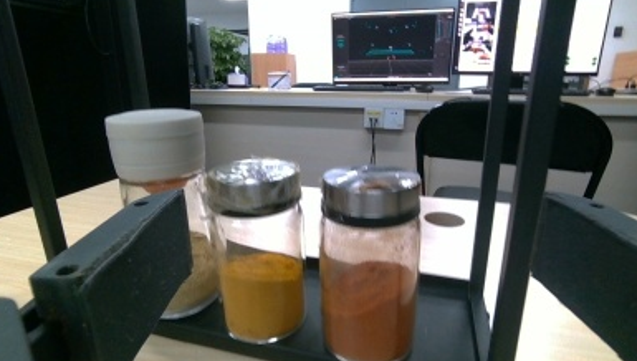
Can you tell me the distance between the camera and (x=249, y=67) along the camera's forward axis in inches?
154.52

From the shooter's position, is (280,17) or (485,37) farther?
(280,17)

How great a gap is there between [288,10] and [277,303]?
13.060 feet

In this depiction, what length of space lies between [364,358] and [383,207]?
0.09m

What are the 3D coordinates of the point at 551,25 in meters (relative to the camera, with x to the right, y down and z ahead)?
(0.085, -0.057, 0.130)

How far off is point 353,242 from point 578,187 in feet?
4.89

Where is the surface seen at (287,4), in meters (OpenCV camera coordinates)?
(-0.323, -1.821, 3.737)

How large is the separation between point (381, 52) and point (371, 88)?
0.26 m

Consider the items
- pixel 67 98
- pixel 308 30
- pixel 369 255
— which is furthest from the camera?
pixel 308 30

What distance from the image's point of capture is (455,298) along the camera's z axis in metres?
0.27

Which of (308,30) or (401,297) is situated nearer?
(401,297)

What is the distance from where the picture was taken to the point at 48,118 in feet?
4.16

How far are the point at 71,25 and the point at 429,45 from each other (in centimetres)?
150.7

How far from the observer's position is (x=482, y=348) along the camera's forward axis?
219 millimetres

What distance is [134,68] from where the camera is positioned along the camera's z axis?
343 millimetres

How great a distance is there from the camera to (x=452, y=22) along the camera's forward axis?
1692 millimetres

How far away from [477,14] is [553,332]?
5.542ft

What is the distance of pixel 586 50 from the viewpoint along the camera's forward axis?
57.82 inches

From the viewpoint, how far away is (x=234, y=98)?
1722 mm

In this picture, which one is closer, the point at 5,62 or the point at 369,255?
the point at 369,255

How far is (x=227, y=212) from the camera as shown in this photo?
0.696 ft

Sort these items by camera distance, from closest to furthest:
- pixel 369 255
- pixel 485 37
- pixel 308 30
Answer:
pixel 369 255 → pixel 485 37 → pixel 308 30

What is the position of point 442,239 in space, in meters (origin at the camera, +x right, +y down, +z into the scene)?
(0.134, 0.063, 0.386)
